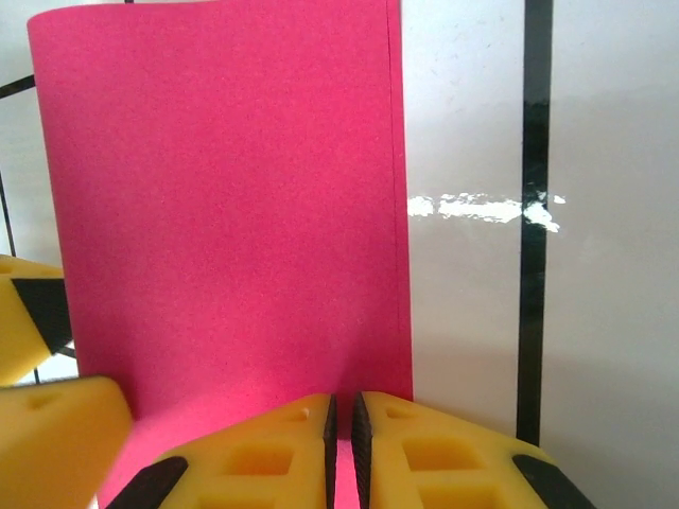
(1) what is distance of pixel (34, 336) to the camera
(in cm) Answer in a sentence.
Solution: The estimated depth of pixel (34, 336) from the camera is 13.2 cm.
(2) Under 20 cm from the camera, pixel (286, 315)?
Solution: Yes.
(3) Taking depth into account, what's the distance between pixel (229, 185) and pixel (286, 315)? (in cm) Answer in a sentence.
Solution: From pixel (229, 185) to pixel (286, 315) it is 3.1 cm.
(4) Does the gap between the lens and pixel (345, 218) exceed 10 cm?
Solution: No.
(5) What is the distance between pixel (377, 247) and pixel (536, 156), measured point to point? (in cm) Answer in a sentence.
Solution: Pixel (536, 156) lies at a distance from pixel (377, 247) of about 3.2 cm.
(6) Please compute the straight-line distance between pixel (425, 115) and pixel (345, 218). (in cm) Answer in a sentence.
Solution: The estimated distance from pixel (345, 218) to pixel (425, 115) is 2.4 cm.
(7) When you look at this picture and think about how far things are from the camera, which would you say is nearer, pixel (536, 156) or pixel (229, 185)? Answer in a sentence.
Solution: For pixel (536, 156) versus pixel (229, 185), closer to the camera is pixel (536, 156).
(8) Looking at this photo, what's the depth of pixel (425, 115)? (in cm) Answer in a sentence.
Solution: The camera is separated from pixel (425, 115) by 7.5 cm.
